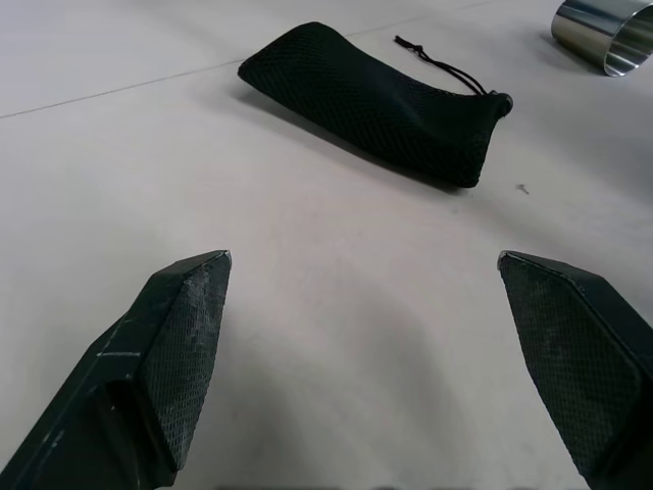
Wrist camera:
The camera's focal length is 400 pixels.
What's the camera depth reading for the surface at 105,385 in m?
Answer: 0.056
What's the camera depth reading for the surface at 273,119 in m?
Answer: 0.231
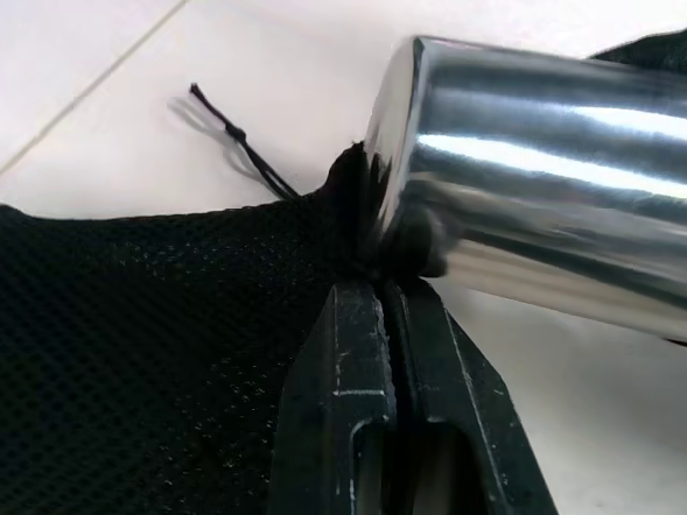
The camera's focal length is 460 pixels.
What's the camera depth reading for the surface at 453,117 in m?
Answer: 0.078
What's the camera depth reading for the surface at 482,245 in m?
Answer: 0.082
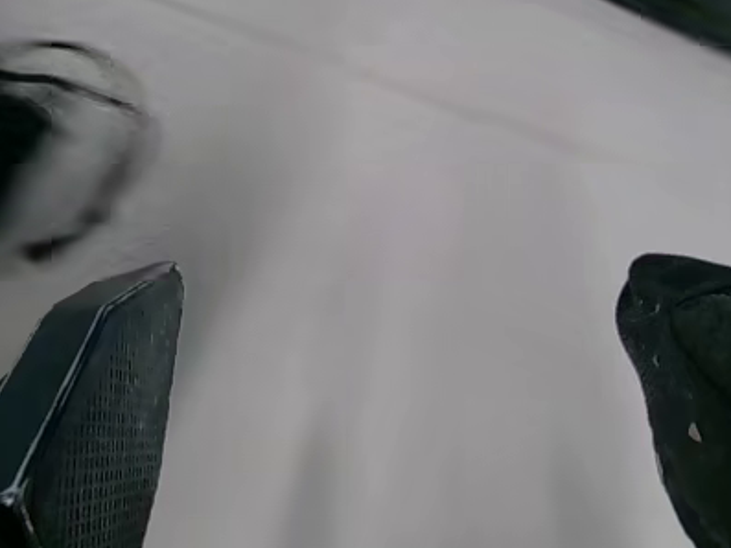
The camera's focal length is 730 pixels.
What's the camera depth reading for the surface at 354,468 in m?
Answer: 0.208
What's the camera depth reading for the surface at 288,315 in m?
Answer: 0.233
